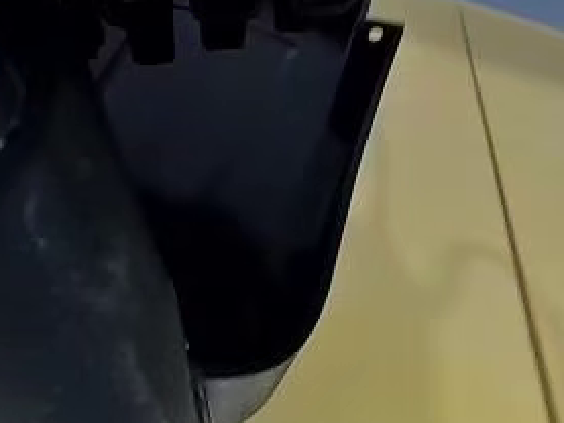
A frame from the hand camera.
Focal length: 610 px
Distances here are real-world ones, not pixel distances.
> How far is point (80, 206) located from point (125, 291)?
1.3 centimetres
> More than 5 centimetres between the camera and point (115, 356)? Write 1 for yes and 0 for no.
1
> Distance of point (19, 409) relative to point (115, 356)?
1.2 centimetres
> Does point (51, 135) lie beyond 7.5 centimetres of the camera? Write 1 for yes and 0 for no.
0
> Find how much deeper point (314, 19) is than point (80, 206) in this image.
3.7 centimetres
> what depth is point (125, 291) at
6.5 centimetres
